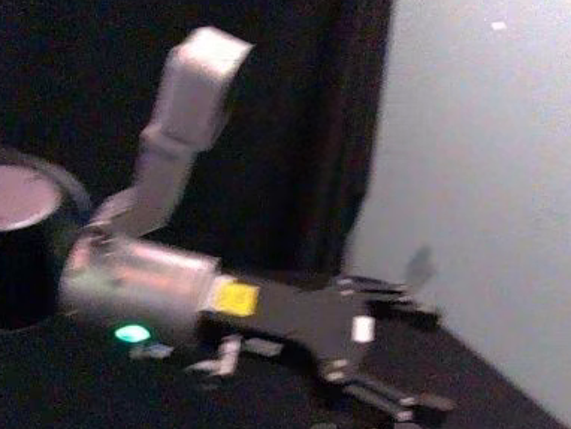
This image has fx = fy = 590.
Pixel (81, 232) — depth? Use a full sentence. The camera sees pixel (81, 232) at a depth of 34.2 centimetres.
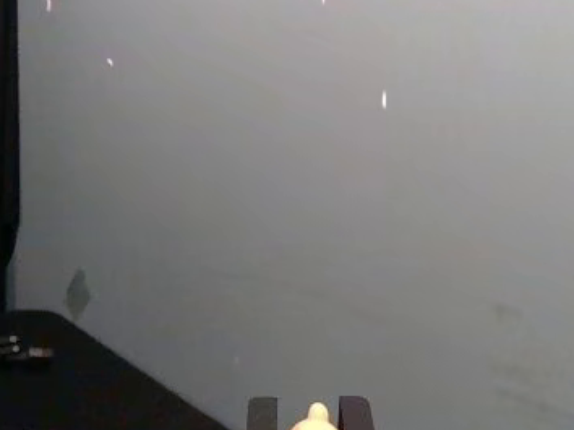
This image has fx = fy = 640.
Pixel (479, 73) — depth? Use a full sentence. The camera sees pixel (479, 73) at a depth of 46.4 centimetres.
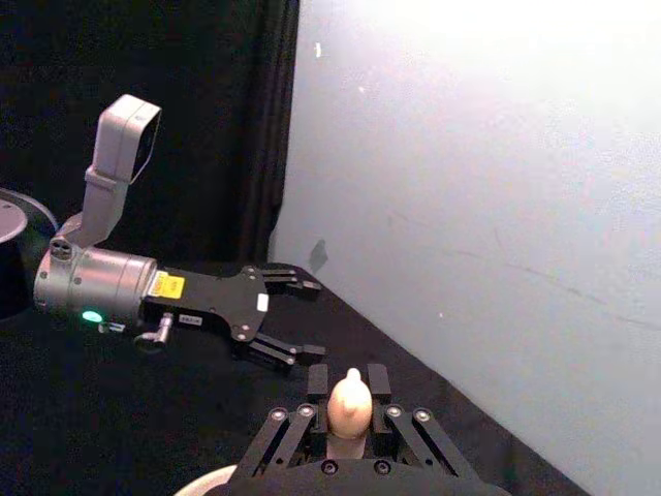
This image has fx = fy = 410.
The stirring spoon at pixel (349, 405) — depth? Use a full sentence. The camera sees the stirring spoon at pixel (349, 405) at a depth of 13.8 centimetres.
